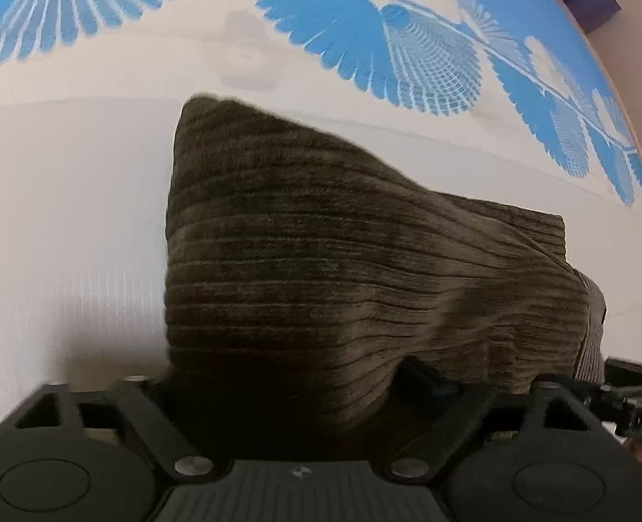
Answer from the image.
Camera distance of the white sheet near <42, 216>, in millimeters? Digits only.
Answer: 130
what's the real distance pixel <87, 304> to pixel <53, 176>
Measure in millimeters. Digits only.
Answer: 64
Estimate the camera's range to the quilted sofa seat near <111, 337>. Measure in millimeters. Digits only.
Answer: Not in the image
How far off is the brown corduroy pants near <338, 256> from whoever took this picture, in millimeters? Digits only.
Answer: 118
